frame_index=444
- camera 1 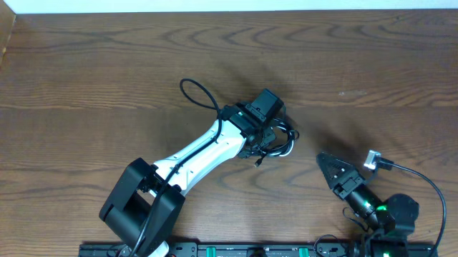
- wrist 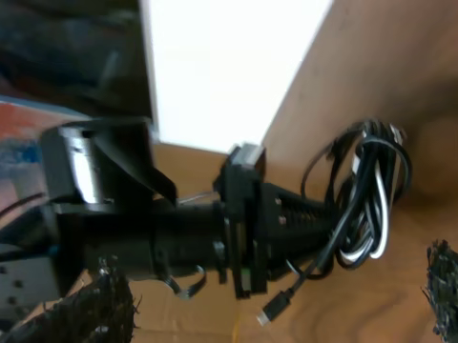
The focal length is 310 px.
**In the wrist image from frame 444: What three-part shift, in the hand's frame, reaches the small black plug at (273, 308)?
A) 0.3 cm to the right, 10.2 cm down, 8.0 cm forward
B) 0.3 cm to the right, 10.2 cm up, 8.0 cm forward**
A

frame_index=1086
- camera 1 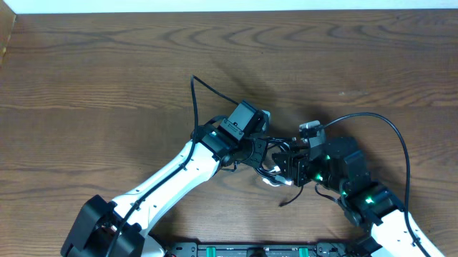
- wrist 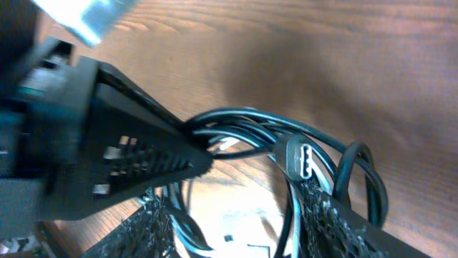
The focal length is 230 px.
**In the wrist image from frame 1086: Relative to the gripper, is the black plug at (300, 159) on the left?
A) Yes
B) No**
B

